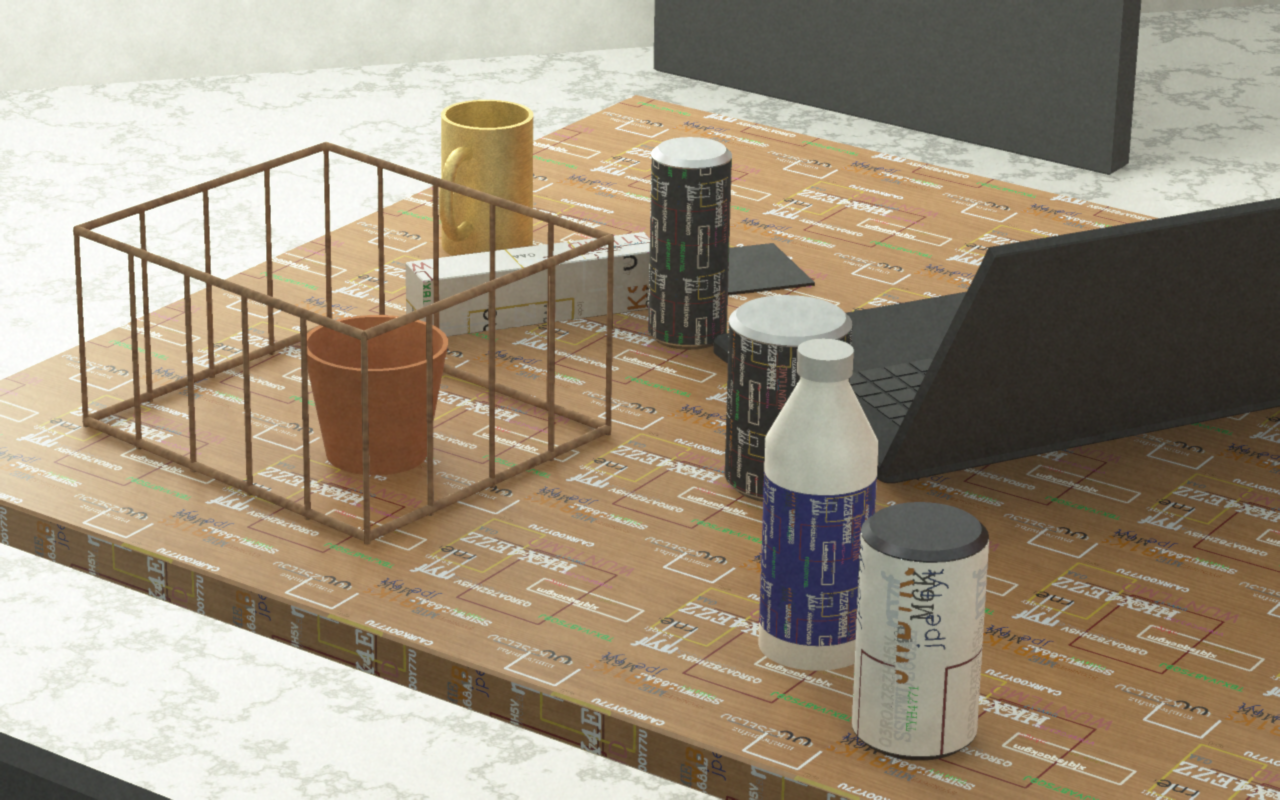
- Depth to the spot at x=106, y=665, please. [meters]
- 3.30 m
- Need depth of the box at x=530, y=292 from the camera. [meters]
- 2.36 m
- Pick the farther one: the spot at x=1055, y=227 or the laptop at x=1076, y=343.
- The spot at x=1055, y=227
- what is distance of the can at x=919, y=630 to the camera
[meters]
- 1.80 m
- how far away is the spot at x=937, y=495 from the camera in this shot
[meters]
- 2.13 m
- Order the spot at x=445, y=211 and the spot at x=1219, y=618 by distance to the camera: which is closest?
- The spot at x=1219, y=618
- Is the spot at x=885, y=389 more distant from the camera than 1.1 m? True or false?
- True
